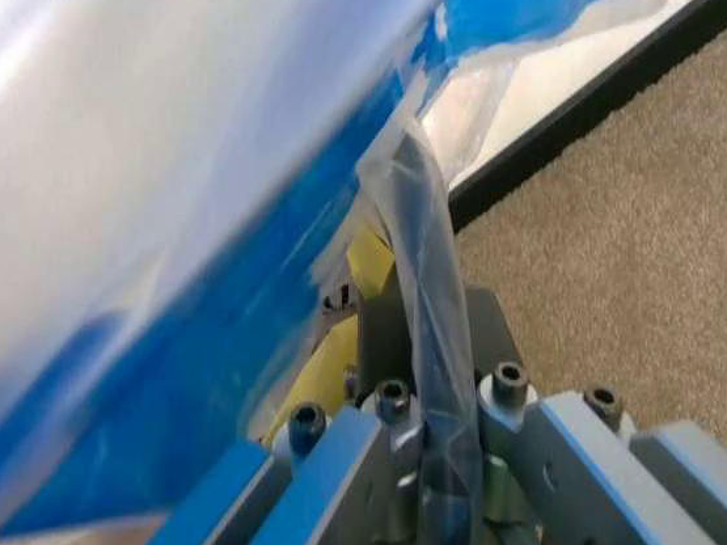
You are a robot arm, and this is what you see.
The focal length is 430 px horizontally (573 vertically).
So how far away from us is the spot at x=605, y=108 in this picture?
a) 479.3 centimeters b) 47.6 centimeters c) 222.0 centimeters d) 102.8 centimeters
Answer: b
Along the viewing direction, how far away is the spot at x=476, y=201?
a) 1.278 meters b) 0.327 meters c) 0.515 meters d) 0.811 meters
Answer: c
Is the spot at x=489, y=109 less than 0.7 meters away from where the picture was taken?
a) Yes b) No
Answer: a
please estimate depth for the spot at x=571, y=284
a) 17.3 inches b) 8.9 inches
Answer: a
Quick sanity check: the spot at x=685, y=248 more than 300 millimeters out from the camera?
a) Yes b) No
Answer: a
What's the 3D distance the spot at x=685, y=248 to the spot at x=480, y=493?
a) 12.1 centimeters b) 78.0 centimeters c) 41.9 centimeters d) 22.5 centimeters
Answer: c
